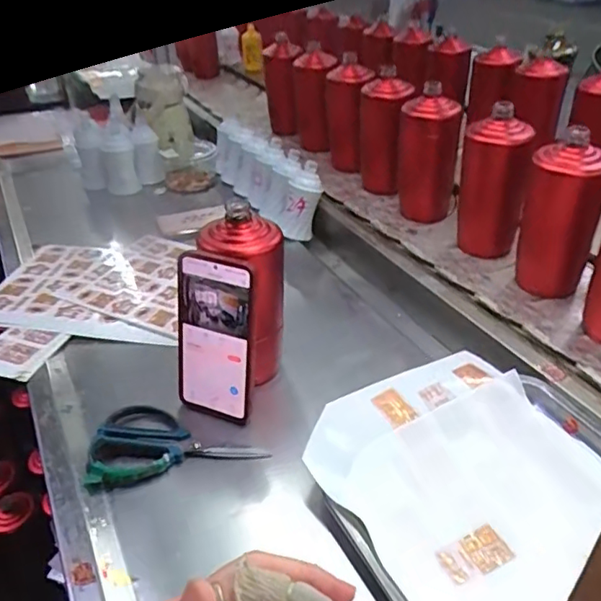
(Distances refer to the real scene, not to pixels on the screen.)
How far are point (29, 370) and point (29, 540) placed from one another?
1.598 feet

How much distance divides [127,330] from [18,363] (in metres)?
0.13

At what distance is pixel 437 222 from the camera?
0.91 meters

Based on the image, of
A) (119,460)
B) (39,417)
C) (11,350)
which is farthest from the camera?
(11,350)

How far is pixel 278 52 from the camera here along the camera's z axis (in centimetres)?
123.9

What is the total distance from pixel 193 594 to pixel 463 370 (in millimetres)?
423

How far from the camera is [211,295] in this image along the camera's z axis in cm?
53.1

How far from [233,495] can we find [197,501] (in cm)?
3.2

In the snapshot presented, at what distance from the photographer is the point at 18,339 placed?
65.7 cm

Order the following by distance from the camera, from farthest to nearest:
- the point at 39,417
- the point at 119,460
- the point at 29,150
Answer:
the point at 29,150 → the point at 39,417 → the point at 119,460

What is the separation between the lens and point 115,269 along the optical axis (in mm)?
802

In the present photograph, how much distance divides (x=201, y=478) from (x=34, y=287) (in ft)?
1.33

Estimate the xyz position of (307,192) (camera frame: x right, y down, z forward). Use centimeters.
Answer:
(1.1, -17.6, 92.6)

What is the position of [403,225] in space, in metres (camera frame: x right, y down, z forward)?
(0.160, -0.116, 0.884)

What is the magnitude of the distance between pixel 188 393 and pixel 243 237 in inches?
6.72

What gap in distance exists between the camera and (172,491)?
1.673 ft

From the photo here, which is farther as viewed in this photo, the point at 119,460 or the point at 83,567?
the point at 119,460

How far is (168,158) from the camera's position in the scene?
1.14 metres

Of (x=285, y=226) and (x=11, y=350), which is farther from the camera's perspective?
(x=285, y=226)

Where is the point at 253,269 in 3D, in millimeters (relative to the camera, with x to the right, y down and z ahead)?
(-43, -28, 516)

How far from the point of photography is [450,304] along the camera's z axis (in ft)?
2.33

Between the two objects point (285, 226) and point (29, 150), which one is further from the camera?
point (29, 150)

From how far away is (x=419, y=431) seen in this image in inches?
20.81
